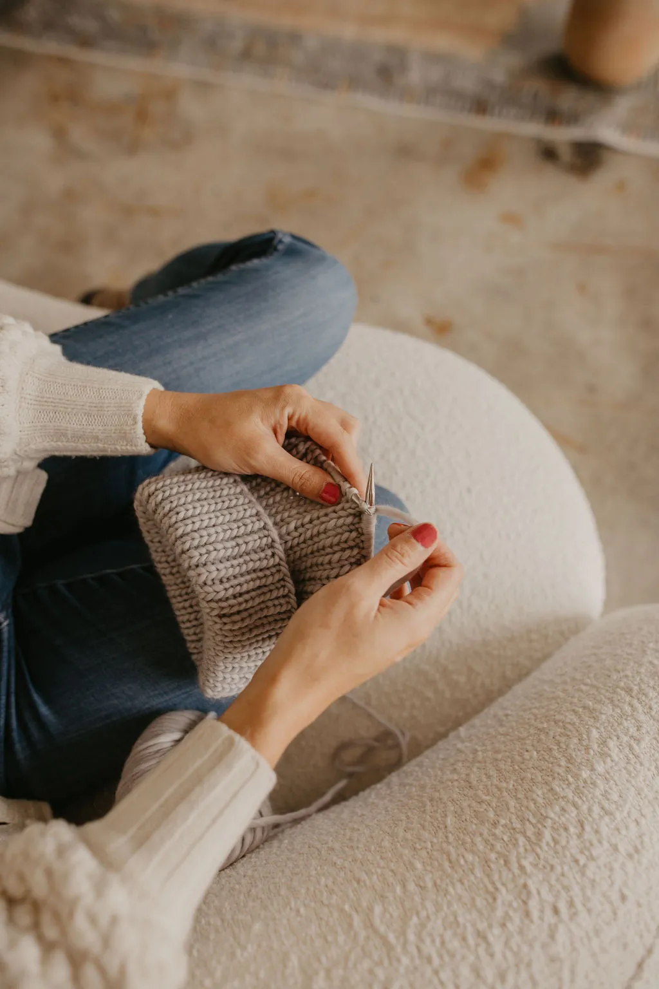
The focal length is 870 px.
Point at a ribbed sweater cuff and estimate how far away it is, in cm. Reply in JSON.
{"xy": [184, 817], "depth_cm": 57.1}
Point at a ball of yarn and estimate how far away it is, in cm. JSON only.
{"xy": [158, 751], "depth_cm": 69.0}
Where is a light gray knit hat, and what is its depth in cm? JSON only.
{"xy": [246, 557], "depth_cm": 66.7}
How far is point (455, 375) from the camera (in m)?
0.96
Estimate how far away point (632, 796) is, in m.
0.62
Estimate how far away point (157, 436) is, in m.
0.75
